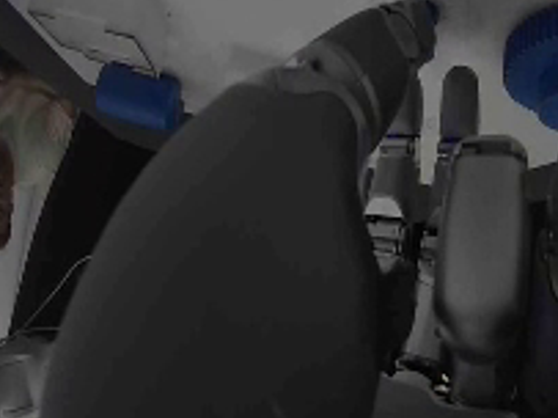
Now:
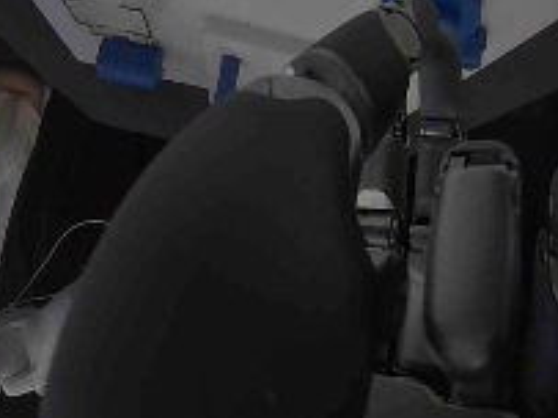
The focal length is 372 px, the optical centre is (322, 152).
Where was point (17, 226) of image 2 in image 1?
[44, 231]
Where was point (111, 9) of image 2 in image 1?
[96, 32]
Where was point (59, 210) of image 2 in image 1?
[87, 217]
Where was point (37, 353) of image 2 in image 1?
[37, 389]
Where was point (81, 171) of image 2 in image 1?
[112, 180]
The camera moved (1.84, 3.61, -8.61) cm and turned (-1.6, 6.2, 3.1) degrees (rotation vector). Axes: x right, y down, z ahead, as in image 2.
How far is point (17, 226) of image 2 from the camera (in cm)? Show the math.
Same point in image 1: (44, 231)
Lens distortion: too large to triangulate
Depth by eye ≈ 109.7 cm
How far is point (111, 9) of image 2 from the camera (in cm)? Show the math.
Same point in image 1: (96, 32)
Lens distortion: too large to triangulate
Depth by eye ≈ 23.4 cm
